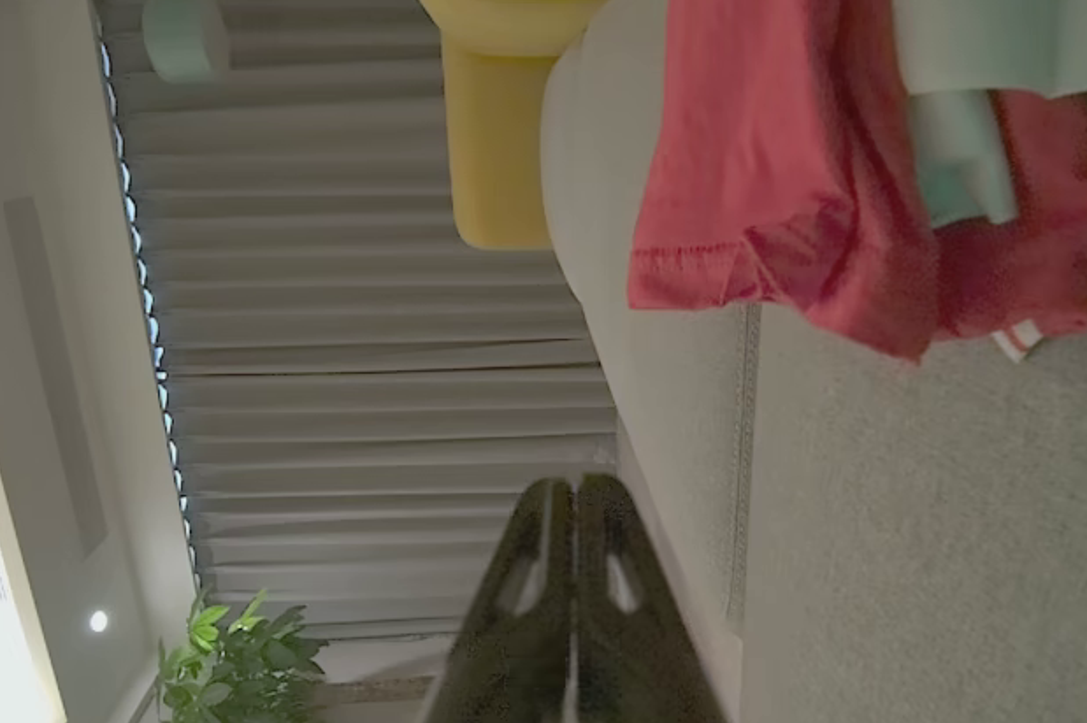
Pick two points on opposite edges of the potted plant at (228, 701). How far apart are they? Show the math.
Actual size: about 57.3 cm
Edge pixels: (163, 705), (312, 696)
Size in the image = sqrt((312 - 163)^2 + (705 - 696)^2) = 149 px
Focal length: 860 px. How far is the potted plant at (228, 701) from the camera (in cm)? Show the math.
Distance from the camera = focal length * actual size / size in the image = 860 * 57.3 / 149 = 330.7 cm
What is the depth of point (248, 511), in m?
4.02
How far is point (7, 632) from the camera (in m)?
3.15
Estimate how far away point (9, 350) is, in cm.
319.7
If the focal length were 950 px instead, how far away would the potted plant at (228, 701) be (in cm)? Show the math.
Distance from the camera = focal length * actual size / size in the image = 950 * 57.3 / 149 = 365.3 cm
